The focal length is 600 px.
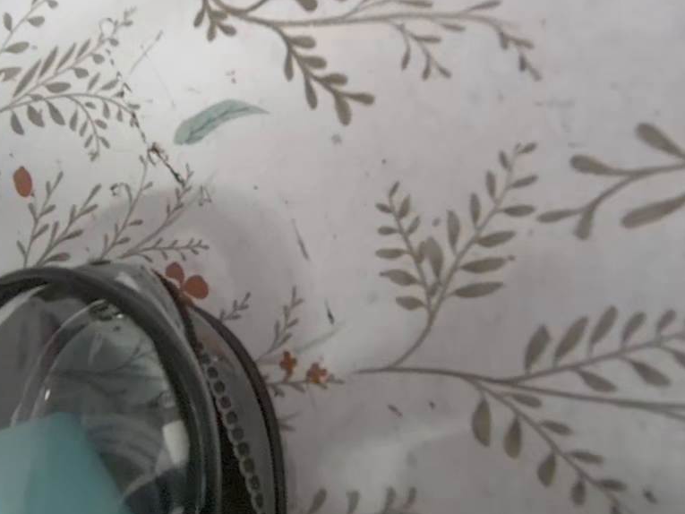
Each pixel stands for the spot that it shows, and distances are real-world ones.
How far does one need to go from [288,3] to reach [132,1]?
48mm

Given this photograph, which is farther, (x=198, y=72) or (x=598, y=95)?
(x=198, y=72)

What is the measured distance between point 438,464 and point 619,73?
7.2 centimetres

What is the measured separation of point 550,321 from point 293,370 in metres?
0.049

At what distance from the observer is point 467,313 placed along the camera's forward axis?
0.379 feet

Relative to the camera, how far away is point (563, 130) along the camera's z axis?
11.6cm

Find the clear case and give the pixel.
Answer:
(50, 365)

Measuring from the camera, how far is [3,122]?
0.166 meters

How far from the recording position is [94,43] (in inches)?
6.23

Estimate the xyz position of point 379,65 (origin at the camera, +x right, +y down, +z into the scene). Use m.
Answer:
(0.007, -0.038, 0.130)

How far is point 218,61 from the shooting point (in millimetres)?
144

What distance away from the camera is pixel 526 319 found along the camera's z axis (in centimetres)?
11.2

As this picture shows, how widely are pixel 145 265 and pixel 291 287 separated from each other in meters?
0.039

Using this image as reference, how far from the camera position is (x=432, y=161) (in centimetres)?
12.2

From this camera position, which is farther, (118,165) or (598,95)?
(118,165)

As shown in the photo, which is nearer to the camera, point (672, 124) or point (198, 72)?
point (672, 124)

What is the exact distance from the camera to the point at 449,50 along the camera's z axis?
0.411 ft

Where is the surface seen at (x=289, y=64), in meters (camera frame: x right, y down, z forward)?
(-0.013, -0.041, 0.137)
